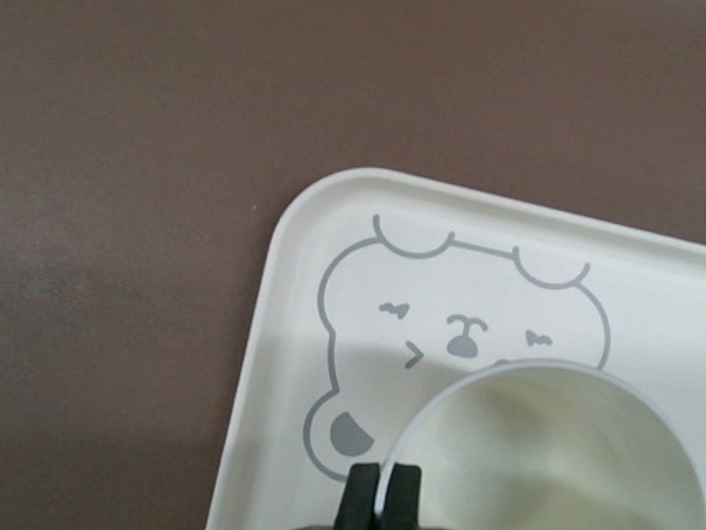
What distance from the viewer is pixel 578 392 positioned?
0.178m

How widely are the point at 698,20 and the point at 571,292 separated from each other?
0.116 m

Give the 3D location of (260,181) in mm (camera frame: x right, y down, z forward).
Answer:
(-31, -28, 225)

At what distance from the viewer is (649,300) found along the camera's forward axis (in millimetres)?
217

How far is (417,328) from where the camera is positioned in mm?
216

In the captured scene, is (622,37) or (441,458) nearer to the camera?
(441,458)

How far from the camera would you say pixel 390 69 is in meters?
0.228

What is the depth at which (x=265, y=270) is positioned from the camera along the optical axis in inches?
8.23

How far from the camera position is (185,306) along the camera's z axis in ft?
0.723

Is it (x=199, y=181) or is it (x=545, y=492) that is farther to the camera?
(x=199, y=181)

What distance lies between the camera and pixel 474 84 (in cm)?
22.8

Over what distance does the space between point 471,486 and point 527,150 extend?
119 millimetres

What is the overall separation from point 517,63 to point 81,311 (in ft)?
0.569

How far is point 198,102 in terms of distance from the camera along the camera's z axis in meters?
0.227

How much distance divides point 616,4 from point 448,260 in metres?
0.117

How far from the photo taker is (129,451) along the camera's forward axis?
0.216 meters

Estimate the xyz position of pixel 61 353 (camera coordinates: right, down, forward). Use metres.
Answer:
(-0.095, 0.029, 0.219)

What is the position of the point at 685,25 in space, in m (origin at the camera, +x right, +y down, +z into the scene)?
(0.125, -0.091, 0.230)

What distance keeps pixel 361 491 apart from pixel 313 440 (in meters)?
0.069

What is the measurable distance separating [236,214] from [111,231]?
1.63 inches

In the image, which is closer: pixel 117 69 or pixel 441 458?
pixel 441 458
